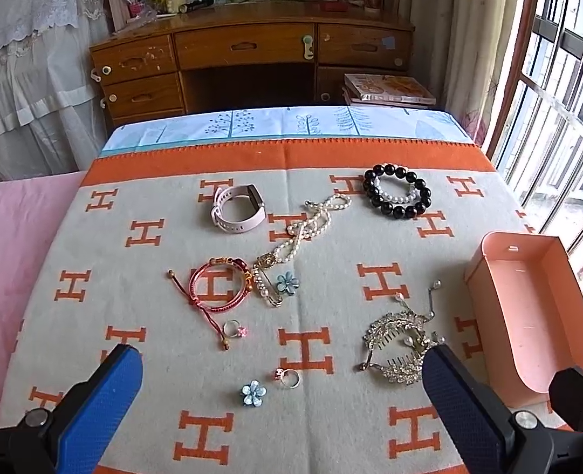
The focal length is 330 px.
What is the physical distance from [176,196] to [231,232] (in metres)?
0.108

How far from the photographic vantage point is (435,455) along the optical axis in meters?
0.209

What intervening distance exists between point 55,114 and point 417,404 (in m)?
1.454

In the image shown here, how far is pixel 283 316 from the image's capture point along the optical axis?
0.301m

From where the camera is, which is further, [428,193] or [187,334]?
[428,193]

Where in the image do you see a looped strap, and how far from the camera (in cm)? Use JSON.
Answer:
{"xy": [235, 207], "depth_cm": 40.0}

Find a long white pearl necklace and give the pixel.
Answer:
(307,225)

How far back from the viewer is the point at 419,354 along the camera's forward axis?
271 mm

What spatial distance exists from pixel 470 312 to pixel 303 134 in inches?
14.28

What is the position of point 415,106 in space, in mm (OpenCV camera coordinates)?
(370, -390, 886)

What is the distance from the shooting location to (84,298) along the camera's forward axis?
0.311 meters

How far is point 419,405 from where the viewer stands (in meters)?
0.240

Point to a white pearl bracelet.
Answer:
[393, 199]

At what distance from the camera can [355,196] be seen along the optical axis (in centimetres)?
41.1

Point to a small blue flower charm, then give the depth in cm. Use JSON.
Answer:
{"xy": [284, 283], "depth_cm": 32.2}

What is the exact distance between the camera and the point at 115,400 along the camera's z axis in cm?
8.2

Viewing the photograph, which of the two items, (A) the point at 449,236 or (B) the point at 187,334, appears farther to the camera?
(A) the point at 449,236

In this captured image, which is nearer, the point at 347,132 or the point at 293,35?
the point at 347,132

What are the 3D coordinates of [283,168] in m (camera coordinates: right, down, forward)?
(-0.010, -0.095, 0.450)

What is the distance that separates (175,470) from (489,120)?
90.7 cm

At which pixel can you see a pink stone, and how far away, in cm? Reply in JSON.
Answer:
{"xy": [235, 330], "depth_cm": 29.1}

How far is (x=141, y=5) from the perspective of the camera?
3.691 feet
